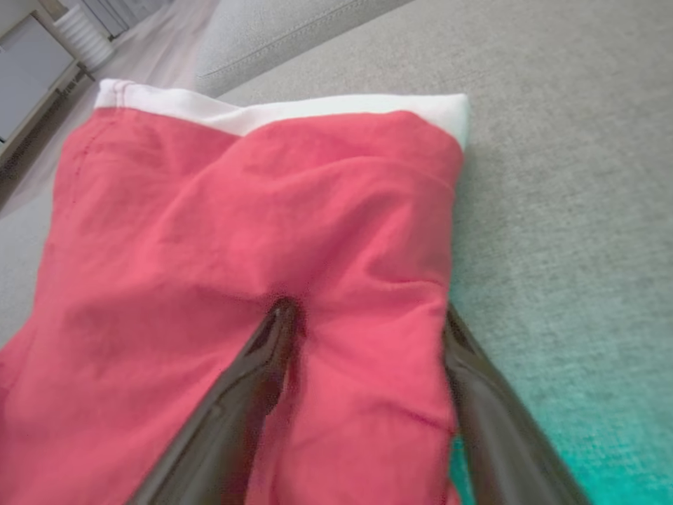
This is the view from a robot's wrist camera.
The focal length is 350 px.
Measured in 3D, the distance from the sofa cushion at [574, 421] to point [437, 375] is 3.1 centimeters.
Seen from the camera, the sofa cushion at [574, 421] lies at a depth of 6.9 centimeters.
The camera is separated from point [498, 197] by 10.6 centimeters.
The z-distance from the camera to point [206, 153] is 12.8 centimeters.
Point [597, 164] and point [206, 153] are 12.7 centimeters apart.
The actual distance between point [519, 330] and point [335, 308] is close to 4.7 centimeters.
The z-distance from the camera to point [519, 330] is 8.3 centimeters.
Seen from the camera, of point [597, 164] and point [437, 375] the further one is point [597, 164].
